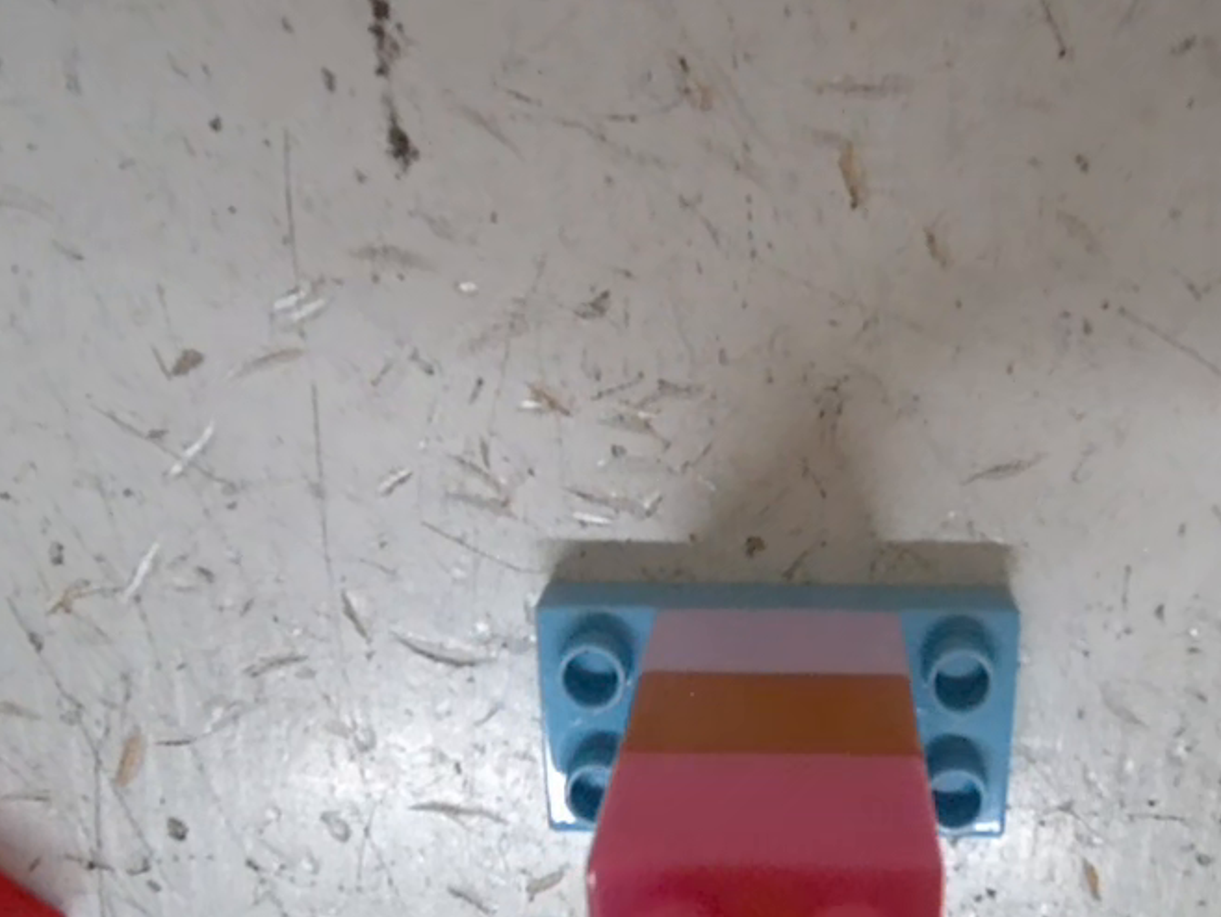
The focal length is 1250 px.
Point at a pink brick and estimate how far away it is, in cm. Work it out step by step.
Location: (780, 643)
Edge pixels: (650, 638), (906, 644)
Size in pixels = sqrt((906 - 650)^2 + (644 - 638)^2) = 256 px
Actual size ≈ 3.3 cm
Depth = focal length * actual size / size in pixels = 1250 * 3.3 / 256 = 16.1 cm
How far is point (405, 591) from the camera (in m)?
0.175
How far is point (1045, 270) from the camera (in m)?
0.162
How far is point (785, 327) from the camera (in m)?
0.164
